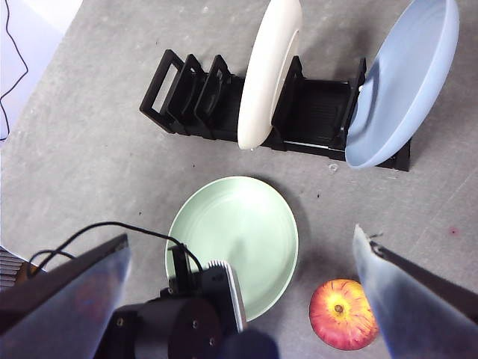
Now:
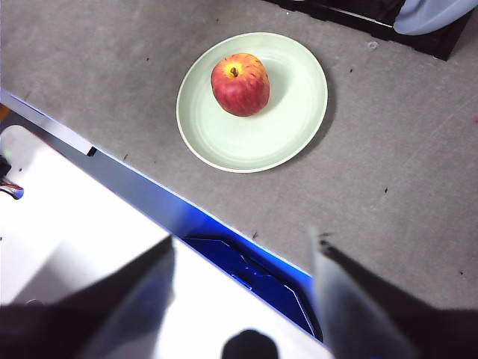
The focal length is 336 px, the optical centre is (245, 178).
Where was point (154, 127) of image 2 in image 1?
[151, 280]
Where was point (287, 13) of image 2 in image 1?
[252, 149]
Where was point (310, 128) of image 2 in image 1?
[288, 266]
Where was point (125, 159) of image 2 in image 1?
hidden
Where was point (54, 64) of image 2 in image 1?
[64, 231]
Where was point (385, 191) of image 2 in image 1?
hidden
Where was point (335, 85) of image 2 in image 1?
[306, 213]
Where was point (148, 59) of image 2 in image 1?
[140, 213]
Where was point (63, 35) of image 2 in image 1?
[70, 202]
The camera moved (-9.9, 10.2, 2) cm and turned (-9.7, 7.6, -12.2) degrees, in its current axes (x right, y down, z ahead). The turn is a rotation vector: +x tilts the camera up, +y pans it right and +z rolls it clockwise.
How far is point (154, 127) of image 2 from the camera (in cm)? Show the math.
Match in image 1: (151, 280)
Lens distortion: small
With the camera's turn undone = (151, 280) rotated by (9.7, -7.6, 12.2) degrees = (91, 197)
Disparity in y = 197 - 127 = 70 px
Pixels from centre = 197 - 178 = 19 px
Depth = (focal length · move down - pixels from centre · move ahead) / disparity = (336 · 10.2 - 19 · 2) / 70 = (3427.2 - 38) / 70 = 3389.2 / 70 = 48.4 cm
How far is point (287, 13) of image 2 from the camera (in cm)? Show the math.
Match in image 1: (252, 149)
Lens distortion: small
With the camera's turn undone = (252, 149) rotated by (9.7, -7.6, 12.2) degrees = (219, 88)
Disparity in y = 88 - 13 = 75 px
Pixels from centre = 88 - 178 = -90 px
Depth = (focal length · move down - pixels from centre · move ahead) / disparity = (336 · 10.2 - (-90) · 2) / 75 = (3427.2 - (-180)) / 75 = 3607.2 / 75 = 48.1 cm
